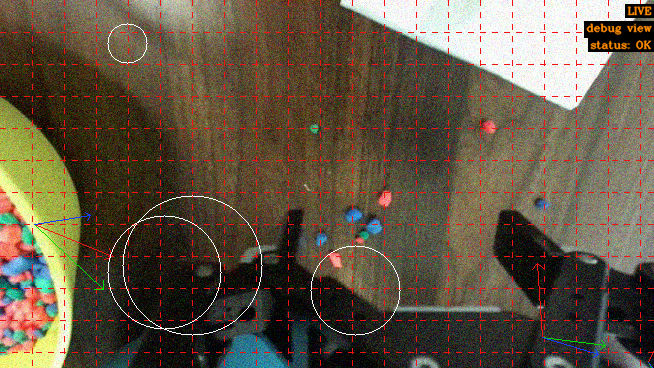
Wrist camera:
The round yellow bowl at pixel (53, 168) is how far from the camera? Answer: 14.9 cm.
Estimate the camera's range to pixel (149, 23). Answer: 15.5 cm.
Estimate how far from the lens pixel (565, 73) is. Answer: 17.4 cm.
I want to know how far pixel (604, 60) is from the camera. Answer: 17.3 cm.
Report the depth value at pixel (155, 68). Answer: 16.2 cm.
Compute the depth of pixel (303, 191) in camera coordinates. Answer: 19.0 cm.
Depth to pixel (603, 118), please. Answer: 18.5 cm.
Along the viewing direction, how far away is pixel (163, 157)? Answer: 17.8 cm.
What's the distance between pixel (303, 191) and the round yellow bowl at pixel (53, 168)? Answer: 10.5 cm.
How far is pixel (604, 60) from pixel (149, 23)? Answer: 20.1 cm.
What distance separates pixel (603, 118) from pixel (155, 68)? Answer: 21.2 cm.
